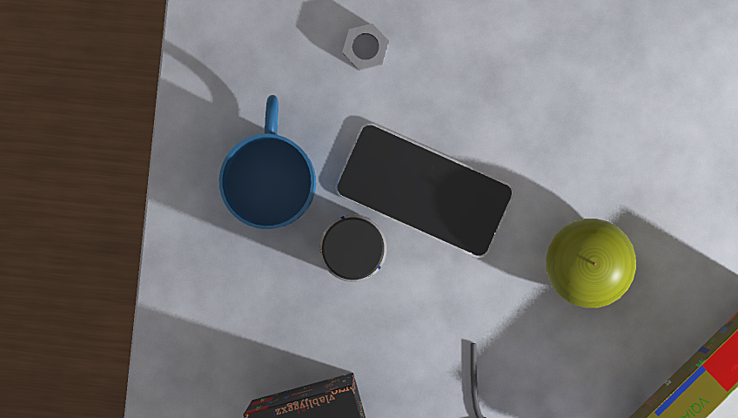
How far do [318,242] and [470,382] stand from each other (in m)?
0.192

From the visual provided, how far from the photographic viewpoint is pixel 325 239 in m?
2.263

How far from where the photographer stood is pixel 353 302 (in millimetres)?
2392

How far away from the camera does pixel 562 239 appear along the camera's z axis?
2334mm

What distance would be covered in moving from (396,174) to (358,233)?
0.138 meters

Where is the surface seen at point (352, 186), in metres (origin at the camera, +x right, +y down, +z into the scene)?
(-0.015, -0.021, 2.384)

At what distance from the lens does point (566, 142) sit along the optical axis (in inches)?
94.19

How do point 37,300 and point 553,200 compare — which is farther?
point 37,300

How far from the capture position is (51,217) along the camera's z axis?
10.704ft

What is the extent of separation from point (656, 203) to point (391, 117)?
26.0cm

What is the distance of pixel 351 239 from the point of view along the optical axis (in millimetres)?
2262

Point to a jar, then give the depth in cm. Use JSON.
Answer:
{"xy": [352, 248], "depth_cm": 226.2}

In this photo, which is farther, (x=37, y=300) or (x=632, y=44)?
(x=37, y=300)

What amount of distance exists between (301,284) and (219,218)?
0.322ft

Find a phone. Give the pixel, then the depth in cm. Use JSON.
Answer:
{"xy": [424, 190], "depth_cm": 238.4}

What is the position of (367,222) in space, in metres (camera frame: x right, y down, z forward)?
(-0.001, 0.012, 2.263)

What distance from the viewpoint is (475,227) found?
2.384m

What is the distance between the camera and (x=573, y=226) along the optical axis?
7.669 feet
